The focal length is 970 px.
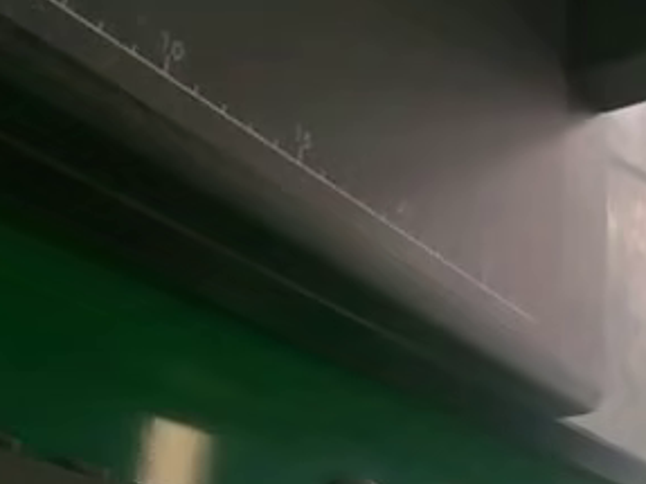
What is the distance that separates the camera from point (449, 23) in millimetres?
359

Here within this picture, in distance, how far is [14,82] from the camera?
24.2cm

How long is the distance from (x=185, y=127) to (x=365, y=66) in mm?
79

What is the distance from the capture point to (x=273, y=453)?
1.258 feet

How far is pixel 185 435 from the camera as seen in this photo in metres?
0.357

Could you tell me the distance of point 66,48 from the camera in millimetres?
241

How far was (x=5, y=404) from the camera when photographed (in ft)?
1.024

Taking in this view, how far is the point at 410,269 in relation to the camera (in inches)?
12.80

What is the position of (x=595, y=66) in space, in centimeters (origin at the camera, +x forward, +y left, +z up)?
(41.7, -12.0, 7.7)

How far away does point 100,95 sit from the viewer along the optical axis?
0.818 feet

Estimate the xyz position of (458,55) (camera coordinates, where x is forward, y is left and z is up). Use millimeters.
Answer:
(361, -51, 69)

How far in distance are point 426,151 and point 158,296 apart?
107 mm

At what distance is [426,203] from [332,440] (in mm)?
125

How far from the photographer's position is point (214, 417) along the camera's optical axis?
366mm

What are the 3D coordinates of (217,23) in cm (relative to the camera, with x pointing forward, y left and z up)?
(27.6, 2.7, 5.9)
